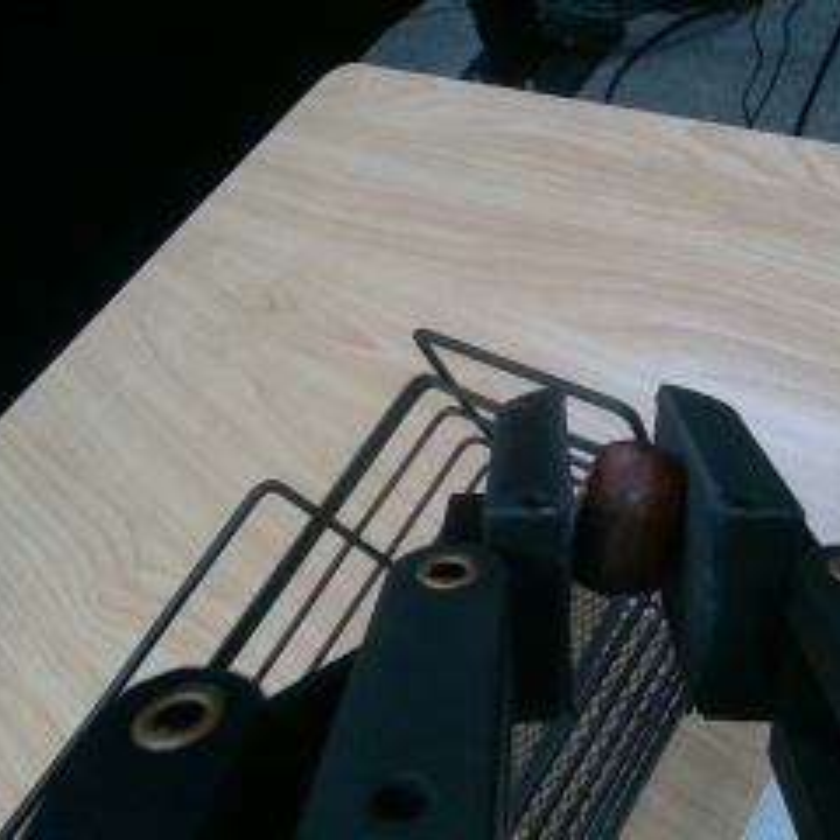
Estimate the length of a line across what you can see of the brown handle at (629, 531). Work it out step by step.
Actual size ≈ 1.8 cm
Edge pixels: (623, 592), (639, 442)
Size in pixels = √((639 − 623)² + (592 − 442)²) = 151 px
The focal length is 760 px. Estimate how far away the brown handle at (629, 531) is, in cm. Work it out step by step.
Depth = focal length × actual size / size in pixels = 760 × 1.8 / 151 = 9.1 cm
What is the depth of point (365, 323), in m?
0.417
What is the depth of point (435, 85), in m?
0.517
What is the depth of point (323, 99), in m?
0.558
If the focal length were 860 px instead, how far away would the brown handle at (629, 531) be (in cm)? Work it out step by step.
Depth = focal length × actual size / size in pixels = 860 × 1.8 / 151 = 10.3 cm
